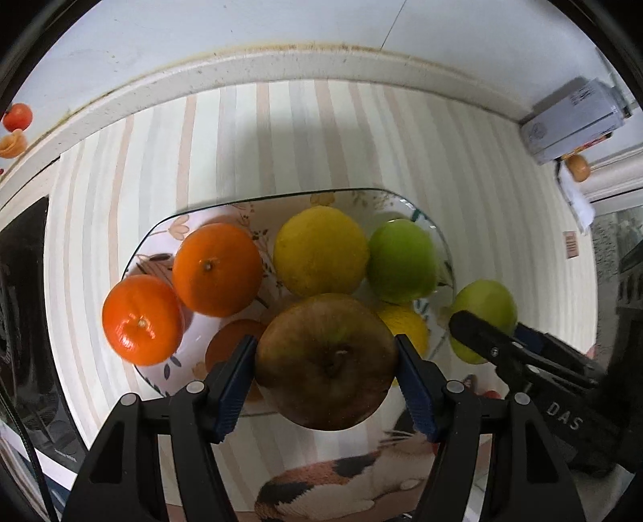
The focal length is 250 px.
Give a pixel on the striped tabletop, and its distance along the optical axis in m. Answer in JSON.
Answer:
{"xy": [322, 133], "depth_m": 0.210}

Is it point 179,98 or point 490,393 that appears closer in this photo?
point 179,98

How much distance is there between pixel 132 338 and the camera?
117 mm

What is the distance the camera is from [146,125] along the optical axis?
180 millimetres

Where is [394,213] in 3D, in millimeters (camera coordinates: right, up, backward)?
(58, 49, -192)

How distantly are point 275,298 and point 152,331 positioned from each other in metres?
0.095

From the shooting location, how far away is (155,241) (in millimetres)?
158

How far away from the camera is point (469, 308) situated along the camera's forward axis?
139 mm

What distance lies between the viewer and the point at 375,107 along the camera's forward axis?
0.730ft

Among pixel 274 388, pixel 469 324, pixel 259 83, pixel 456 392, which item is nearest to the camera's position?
pixel 456 392

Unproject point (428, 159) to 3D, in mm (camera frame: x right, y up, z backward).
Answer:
(113, 122, -228)

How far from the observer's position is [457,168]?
0.769 feet

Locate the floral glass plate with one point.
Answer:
(418,213)

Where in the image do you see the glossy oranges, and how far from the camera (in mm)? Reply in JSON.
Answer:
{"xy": [217, 269], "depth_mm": 136}

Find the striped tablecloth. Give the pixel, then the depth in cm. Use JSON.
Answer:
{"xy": [281, 141], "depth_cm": 20.3}

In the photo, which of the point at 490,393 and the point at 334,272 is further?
the point at 490,393

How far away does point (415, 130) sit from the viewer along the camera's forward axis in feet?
0.751

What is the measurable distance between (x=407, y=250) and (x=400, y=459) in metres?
0.225

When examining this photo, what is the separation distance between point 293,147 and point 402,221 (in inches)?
4.75

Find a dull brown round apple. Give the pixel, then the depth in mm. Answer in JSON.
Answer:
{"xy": [326, 361], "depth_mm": 89}

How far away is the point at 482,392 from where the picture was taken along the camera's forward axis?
0.222 meters

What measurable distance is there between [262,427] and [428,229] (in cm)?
22.5
